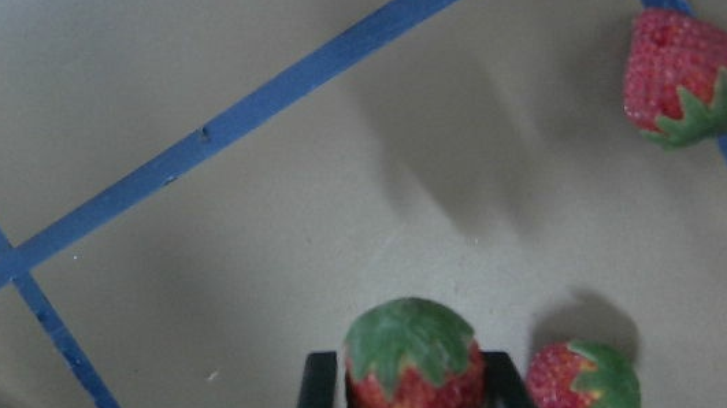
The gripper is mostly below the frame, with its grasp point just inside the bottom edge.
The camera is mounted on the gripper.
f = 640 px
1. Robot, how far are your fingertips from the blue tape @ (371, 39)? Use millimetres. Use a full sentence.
The straight-line distance between the gripper tips and the blue tape @ (371, 39) is 99 millimetres.
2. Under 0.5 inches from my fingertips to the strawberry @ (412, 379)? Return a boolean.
False
